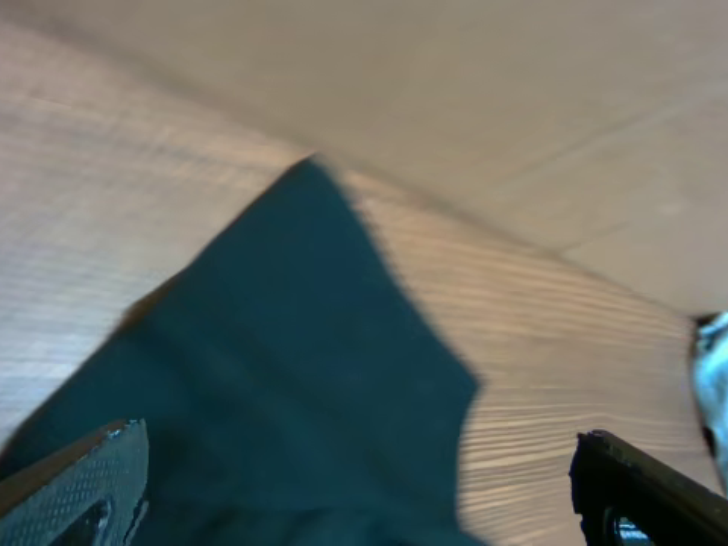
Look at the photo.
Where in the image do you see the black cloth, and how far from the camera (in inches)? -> x=287, y=364, 8.1 inches
